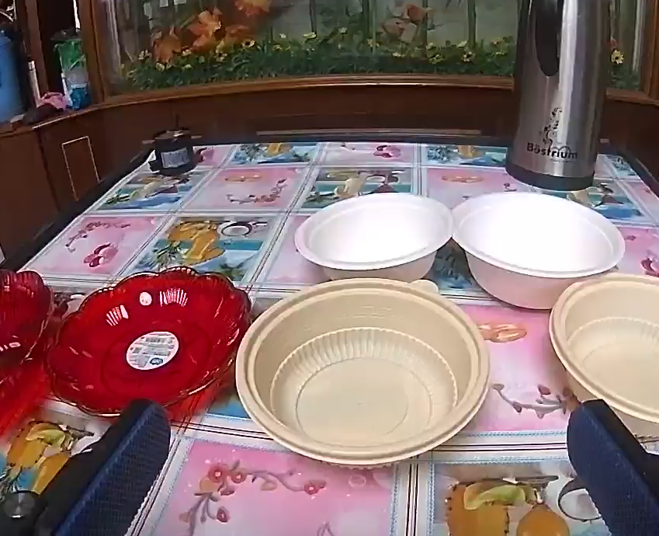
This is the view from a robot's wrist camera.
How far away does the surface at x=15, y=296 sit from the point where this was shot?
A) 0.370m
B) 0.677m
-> A) 0.370m
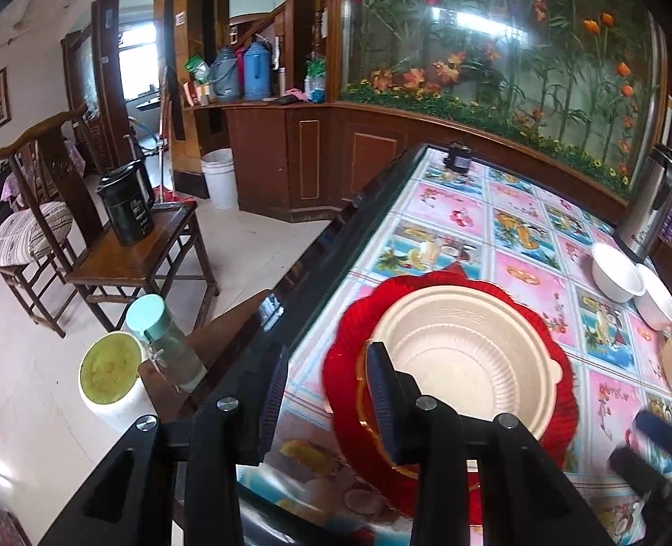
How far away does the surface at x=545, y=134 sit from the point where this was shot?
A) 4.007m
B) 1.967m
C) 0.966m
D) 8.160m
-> C) 0.966m
